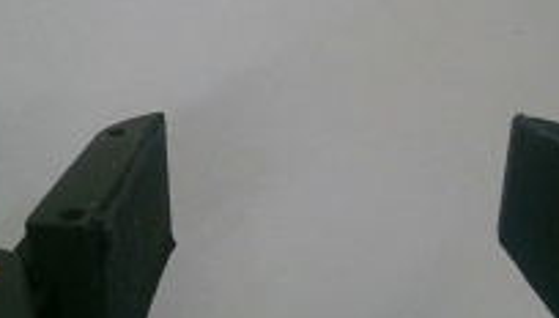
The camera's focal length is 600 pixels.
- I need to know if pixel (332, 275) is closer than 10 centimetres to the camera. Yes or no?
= no
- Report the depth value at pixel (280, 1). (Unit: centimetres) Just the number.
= 20.7
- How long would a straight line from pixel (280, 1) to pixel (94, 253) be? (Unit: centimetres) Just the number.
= 15.2
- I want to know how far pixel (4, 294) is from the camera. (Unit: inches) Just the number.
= 2.6
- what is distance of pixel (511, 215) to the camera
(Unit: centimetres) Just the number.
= 11.3
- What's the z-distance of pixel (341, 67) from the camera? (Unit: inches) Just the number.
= 8.1
